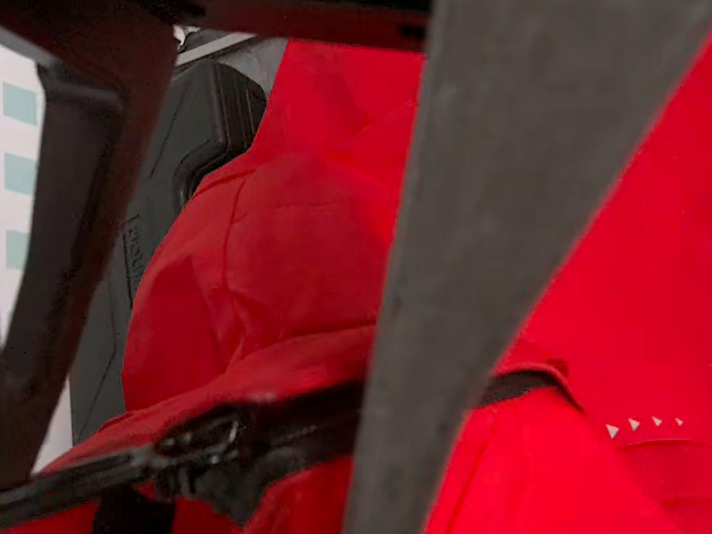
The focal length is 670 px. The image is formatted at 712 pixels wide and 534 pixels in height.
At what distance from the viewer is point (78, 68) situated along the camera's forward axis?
8.8cm

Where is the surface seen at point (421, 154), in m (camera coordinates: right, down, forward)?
(0.005, -0.009, 0.056)

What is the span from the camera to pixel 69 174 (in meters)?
0.095

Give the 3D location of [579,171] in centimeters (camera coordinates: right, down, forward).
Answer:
(1.7, -0.7, 5.5)

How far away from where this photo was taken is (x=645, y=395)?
0.283 meters

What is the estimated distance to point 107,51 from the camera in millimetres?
92

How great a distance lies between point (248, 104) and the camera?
1.469 ft

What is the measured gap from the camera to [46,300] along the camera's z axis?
0.091 m

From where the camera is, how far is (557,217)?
57mm

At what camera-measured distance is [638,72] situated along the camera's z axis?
0.052 meters

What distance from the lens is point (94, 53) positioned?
8.9 cm
